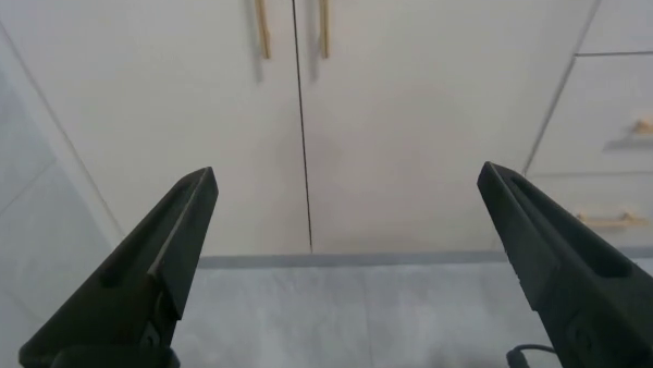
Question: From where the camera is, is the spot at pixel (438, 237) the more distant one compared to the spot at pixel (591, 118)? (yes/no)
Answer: yes

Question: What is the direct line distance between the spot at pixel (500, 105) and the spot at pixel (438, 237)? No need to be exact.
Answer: 301 mm

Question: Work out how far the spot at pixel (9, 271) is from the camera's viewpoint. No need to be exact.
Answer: 504 mm

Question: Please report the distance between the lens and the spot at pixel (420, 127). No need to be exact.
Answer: 573 mm

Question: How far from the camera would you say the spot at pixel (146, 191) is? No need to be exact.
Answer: 646 mm

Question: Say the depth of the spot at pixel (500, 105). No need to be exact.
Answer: 552 mm

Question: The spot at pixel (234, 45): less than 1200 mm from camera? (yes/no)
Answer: yes

